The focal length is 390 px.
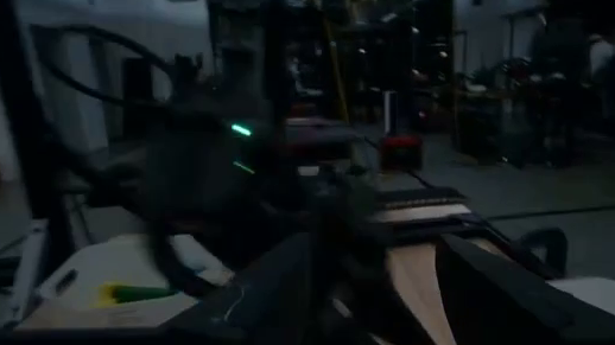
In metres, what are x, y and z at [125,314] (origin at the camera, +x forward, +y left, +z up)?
(0.462, 0.211, -0.166)

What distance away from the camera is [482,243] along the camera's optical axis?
0.652 meters

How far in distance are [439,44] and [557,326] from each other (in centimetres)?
531.8

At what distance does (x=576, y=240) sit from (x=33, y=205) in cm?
279.4

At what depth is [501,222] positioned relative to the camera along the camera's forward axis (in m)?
2.698

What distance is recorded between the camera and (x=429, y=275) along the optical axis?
0.563 meters

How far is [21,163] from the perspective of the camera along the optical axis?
59.8cm

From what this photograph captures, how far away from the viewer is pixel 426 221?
2.427 feet

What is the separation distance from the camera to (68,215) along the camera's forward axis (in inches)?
25.05

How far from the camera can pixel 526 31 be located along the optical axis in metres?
4.574

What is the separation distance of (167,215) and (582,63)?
16.468ft

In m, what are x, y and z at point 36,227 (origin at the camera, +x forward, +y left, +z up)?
(0.613, 0.408, -0.083)

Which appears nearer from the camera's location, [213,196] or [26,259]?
[213,196]

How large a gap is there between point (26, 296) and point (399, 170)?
149.55 inches

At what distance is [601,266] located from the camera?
80.17 inches

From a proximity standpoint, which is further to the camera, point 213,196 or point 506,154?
point 506,154

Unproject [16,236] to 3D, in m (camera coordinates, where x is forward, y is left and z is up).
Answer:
(3.051, 2.174, -0.482)

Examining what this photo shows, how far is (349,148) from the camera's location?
104.1cm

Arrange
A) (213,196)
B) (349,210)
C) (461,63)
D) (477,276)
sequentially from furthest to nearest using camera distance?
(461,63) > (349,210) > (213,196) > (477,276)

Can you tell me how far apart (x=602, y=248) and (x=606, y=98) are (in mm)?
2776

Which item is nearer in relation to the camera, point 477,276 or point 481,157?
point 477,276

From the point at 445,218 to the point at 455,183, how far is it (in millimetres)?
3120

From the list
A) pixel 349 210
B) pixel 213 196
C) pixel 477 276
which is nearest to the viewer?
pixel 477 276
